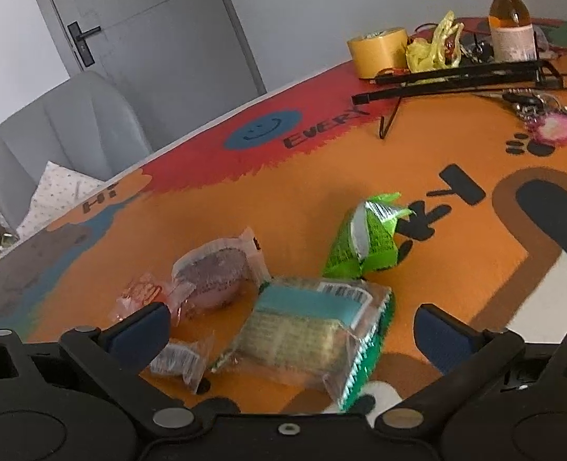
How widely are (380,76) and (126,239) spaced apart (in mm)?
313

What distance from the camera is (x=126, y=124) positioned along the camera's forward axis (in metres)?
0.921

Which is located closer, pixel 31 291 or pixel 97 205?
pixel 31 291

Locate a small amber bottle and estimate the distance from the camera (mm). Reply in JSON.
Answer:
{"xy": [509, 15], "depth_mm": 316}

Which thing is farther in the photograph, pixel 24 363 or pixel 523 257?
pixel 523 257

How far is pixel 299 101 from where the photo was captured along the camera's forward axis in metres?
0.476

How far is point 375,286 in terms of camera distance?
171mm

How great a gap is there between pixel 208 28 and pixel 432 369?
1.949 m

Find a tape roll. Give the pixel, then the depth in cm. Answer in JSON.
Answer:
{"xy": [378, 50], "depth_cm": 42.8}

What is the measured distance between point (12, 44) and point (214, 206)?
176.2 cm

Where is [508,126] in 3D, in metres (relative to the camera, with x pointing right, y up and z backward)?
(0.179, 0.081, -0.268)

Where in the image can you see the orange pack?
(145, 293)

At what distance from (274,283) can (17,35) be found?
6.223 ft

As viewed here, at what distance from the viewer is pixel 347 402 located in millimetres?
142

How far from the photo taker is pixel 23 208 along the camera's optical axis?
0.878 meters

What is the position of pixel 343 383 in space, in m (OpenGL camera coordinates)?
(0.023, -0.059, -0.142)

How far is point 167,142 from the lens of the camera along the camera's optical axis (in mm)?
1879

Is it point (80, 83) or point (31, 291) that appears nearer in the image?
point (31, 291)

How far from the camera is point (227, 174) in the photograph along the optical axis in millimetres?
368

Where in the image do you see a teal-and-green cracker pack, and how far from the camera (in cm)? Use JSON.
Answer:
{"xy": [312, 332], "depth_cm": 15.7}

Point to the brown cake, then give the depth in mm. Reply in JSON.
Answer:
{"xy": [218, 272], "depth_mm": 211}

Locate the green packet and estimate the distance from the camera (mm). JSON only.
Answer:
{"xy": [365, 241], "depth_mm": 188}

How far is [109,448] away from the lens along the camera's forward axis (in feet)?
0.156
